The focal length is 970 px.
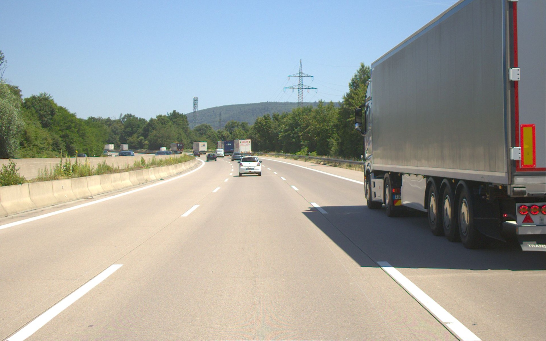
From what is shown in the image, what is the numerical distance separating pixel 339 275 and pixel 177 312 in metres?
3.43

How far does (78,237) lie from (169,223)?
410 centimetres

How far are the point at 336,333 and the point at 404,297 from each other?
7.19 ft

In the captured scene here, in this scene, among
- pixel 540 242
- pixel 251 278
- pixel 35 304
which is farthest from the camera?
pixel 540 242

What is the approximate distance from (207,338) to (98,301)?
245 centimetres

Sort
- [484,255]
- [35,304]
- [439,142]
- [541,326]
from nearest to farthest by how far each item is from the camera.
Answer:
[541,326]
[35,304]
[484,255]
[439,142]

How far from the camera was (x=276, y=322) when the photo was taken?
8.71 meters

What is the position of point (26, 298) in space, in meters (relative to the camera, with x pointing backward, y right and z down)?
(-10.26, -2.58, 1.38)

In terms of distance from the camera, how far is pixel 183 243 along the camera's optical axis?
1673cm

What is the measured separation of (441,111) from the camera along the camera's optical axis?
1767 cm

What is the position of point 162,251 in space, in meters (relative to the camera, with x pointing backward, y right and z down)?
(-15.42, -1.72, 1.33)

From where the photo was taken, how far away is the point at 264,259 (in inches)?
553

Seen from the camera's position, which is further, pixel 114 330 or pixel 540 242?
pixel 540 242

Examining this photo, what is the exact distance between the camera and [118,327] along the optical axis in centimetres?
852

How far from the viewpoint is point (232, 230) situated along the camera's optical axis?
19610 millimetres

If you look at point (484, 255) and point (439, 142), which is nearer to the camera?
point (484, 255)

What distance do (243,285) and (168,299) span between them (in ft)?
4.14

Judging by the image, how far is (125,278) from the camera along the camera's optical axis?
39.4 ft

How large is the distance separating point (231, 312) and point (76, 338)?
1777 mm

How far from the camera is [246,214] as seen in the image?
81.4ft

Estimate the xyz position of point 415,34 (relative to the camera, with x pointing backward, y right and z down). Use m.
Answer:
(-20.09, 2.98, -2.72)

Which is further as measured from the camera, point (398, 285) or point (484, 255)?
point (484, 255)

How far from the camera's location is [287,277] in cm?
1198
